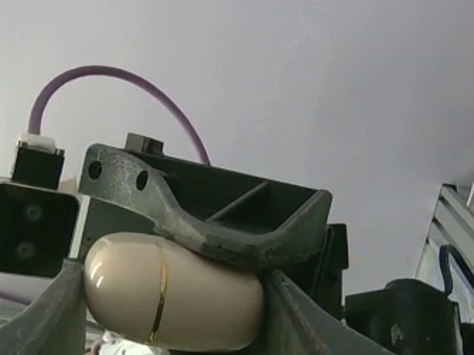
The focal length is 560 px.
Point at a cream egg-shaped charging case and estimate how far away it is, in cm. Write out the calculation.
Position in the image: (159, 294)
Endpoints: (83, 274), (262, 316)
Size in pixels = sqrt((262 - 83)**2 + (316 - 274)**2) = 184 px
Real size ~ 4.3 cm
Depth = focal length * real size / size in pixels = 560 * 4.3 / 184 = 13.1 cm
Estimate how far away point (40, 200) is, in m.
0.26
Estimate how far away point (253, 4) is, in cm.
63.9
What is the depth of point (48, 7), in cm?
66.1
